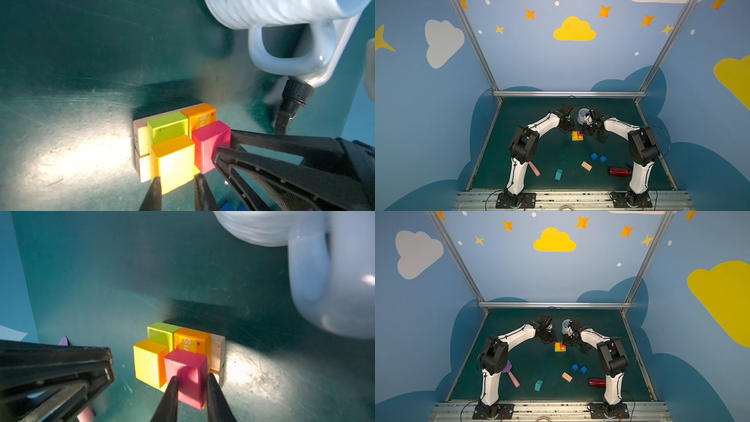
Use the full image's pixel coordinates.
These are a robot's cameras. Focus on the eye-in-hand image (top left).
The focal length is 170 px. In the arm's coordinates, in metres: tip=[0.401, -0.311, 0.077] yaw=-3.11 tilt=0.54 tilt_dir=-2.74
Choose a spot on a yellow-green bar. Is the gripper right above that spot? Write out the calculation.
Yellow-green bar: pixel (166, 126)
Spot straight below the gripper: (157, 157)
Offset right in the image ≈ 0.012 m
Offset up in the image ≈ 0.014 m
Image right, in the arm's axes = (cos(yaw), sin(yaw)) = (cos(-3.11), sin(-3.11)) = (-1.000, -0.032)
Image up, in the arm's axes = (-sin(yaw), cos(yaw)) = (0.032, -1.000)
Move = offset right × image right + offset up × image up = 0.012 × (-1.000, -0.032) + 0.014 × (0.032, -1.000) = (-0.012, -0.014) m
Goal = tip + move = (0.401, -0.311) + (-0.012, -0.014) = (0.389, -0.325) m
Length of the move = √((-0.012)² + (-0.014)²) = 0.018 m
Lined up (within 0.02 m)? 0.018 < 0.02, so yes
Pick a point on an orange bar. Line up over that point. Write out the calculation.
Orange bar: pixel (200, 115)
Spot straight below the gripper: (157, 157)
Offset right in the image ≈ 0.044 m
Offset up in the image ≈ 0.014 m
Image right, in the arm's axes = (cos(yaw), sin(yaw)) = (cos(-3.11), sin(-3.11)) = (-1.000, -0.032)
Image up, in the arm's axes = (-sin(yaw), cos(yaw)) = (0.032, -1.000)
Move = offset right × image right + offset up × image up = 0.044 × (-1.000, -0.032) + 0.014 × (0.032, -1.000) = (-0.044, -0.015) m
Goal = tip + move = (0.401, -0.311) + (-0.044, -0.015) = (0.357, -0.326) m
Length of the move = √((-0.044)² + (-0.015)²) = 0.046 m
Lined up already (within 0.02 m)? 0.046 ≥ 0.02, so no
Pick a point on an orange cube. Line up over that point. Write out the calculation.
Orange cube: pixel (175, 163)
Spot straight below the gripper: (157, 157)
Offset right in the image ≈ 0.012 m
Offset up in the image ≈ -0.007 m
Image right, in the arm's axes = (cos(yaw), sin(yaw)) = (cos(-3.11), sin(-3.11)) = (-1.000, -0.032)
Image up, in the arm's axes = (-sin(yaw), cos(yaw)) = (0.032, -1.000)
Move = offset right × image right + offset up × image up = 0.012 × (-1.000, -0.032) + (-0.007) × (0.032, -1.000) = (-0.012, 0.007) m
Goal = tip + move = (0.401, -0.311) + (-0.012, 0.007) = (0.389, -0.304) m
Length of the move = √((-0.012)² + 0.007²) = 0.014 m
Lined up already (within 0.02 m)? 0.014 < 0.02, so yes
